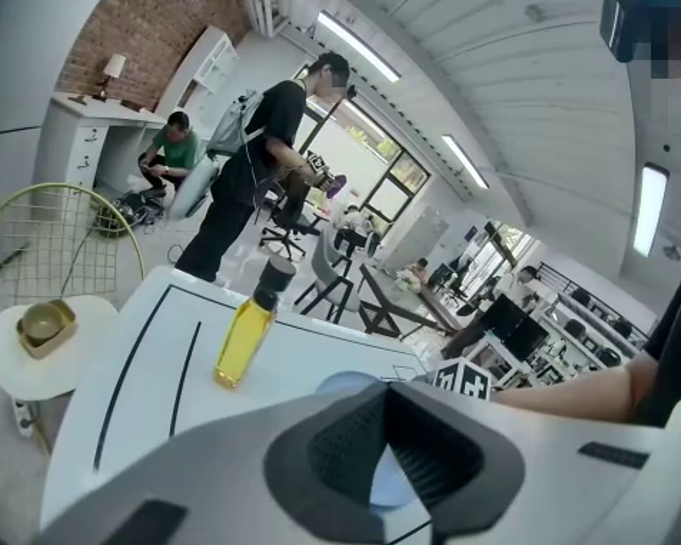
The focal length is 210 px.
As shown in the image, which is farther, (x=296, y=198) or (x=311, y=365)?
(x=296, y=198)

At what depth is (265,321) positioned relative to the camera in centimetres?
25.4

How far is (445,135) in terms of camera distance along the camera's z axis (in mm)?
2501

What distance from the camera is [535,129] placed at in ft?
4.842

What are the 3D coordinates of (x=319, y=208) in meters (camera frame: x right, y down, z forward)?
(-0.436, -1.286, 4.304)

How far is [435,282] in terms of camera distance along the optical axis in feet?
14.636

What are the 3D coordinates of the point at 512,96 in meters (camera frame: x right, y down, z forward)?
(1.610, -1.821, 1.370)

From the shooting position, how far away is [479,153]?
2.670m

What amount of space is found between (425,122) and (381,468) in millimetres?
4402

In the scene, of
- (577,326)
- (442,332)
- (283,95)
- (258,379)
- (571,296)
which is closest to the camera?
(258,379)

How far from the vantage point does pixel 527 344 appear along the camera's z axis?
1.822m

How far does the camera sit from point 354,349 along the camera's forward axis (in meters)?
0.538

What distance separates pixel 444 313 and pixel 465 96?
12.081 ft

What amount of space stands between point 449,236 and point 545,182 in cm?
247.2

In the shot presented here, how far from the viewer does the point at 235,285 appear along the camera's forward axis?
5.997ft

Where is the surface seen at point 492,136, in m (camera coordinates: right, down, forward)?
(1.962, -1.894, 2.178)

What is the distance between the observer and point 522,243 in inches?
139.08

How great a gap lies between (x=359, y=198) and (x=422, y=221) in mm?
1396

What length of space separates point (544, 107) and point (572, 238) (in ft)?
8.503

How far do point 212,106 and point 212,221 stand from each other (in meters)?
3.393

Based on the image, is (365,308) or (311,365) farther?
(365,308)

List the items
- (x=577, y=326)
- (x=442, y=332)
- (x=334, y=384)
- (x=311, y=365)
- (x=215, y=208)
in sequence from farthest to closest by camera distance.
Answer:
(x=442, y=332) → (x=577, y=326) → (x=215, y=208) → (x=311, y=365) → (x=334, y=384)
